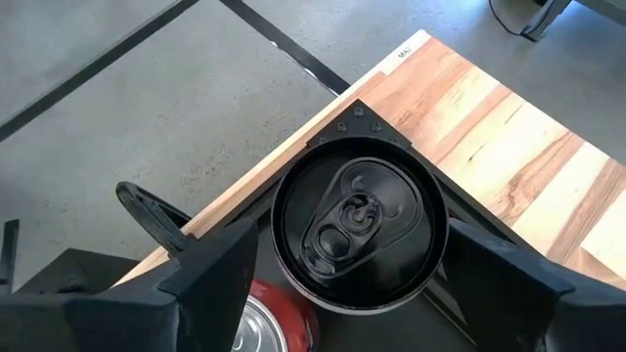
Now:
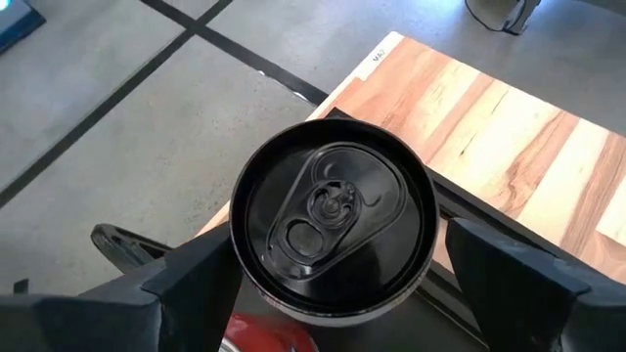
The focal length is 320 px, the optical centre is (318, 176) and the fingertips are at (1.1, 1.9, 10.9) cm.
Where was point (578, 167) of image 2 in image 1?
[574, 188]
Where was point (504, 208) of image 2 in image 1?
[501, 216]
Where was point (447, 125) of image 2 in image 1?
[461, 130]
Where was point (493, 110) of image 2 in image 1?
[505, 122]
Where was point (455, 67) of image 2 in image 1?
[476, 75]
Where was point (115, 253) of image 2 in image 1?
[140, 212]
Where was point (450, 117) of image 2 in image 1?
[464, 123]
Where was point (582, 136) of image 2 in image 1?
[583, 159]
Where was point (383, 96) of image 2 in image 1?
[404, 93]
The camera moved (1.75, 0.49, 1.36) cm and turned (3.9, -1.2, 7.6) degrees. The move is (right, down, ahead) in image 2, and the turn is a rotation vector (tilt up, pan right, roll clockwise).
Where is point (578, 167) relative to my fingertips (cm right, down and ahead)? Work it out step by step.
Match in image 1: (574, 188)
Lens distortion: small
Without the rotation = (574, 188) rotated by (-3.9, 1.2, -7.6) degrees = (586, 175)
Shift in x = 586 − 578 = 8 px, too small to triangulate
Depth by eye ≈ 23.4 cm
Right of the camera ≈ 19.3 cm
Down from the camera ≈ -0.6 cm
Offset = (right, down, depth) − fingertips = (19.3, -0.6, 23.4) − (1.1, 1.9, 10.9) = (18.2, -2.5, 12.5) cm
Between the fingers? no
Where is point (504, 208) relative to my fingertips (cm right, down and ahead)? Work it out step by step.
Match in image 1: (501, 216)
Lens distortion: small
Without the rotation = (501, 216) rotated by (-3.9, 1.2, -7.6) degrees = (517, 213)
Shift in x = 517 − 504 = 13 px
Pixels from centre = 517 − 318 = 199 px
Depth = (focal length × move right − pixels from centre × move ahead) ÷ shift = (320 × 1.75 − 199 × 1.36) ÷ 13 = (560 − 270.64) ÷ 13 = 289.36 ÷ 13 = 22.3 cm
Right of the camera = (x − centre x) × depth ÷ focal length = (504 − 318) × 22.3 ÷ 320 = 13.0 cm
Down from the camera = (y − centre y) × depth ÷ focal length = (208 − 176) × 22.3 ÷ 320 = 2.2 cm
Offset = (right, down, depth) − fingertips = (13.0, 2.2, 22.3) − (1.1, 1.9, 10.9) = (11.9, 0.3, 11.4) cm
Between the fingers? no
